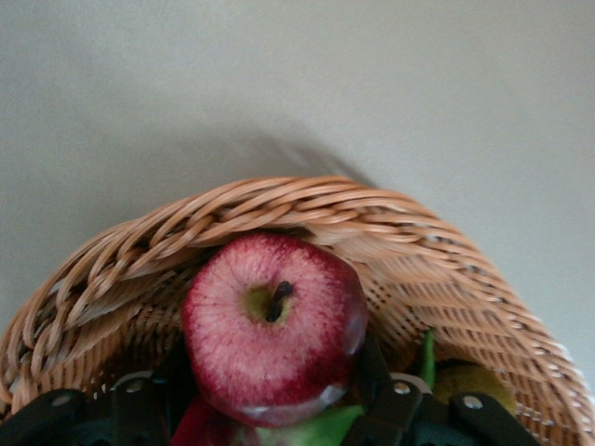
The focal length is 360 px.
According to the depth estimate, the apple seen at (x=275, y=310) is 0.127 metres from the camera.
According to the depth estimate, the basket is 0.146 metres from the camera.
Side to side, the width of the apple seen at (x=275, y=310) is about 0.065 metres.
